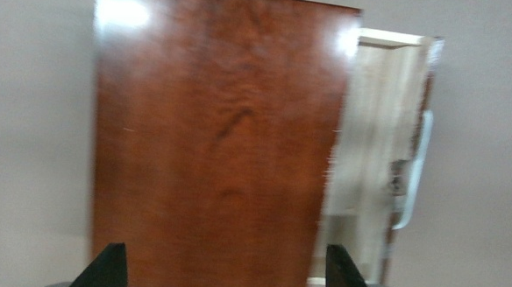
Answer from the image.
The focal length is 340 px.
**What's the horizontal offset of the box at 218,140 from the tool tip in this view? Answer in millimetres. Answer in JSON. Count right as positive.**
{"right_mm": -20}

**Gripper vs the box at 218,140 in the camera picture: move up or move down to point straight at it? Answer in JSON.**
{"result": "up"}

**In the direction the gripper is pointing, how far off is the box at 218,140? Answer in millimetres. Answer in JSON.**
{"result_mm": 196}

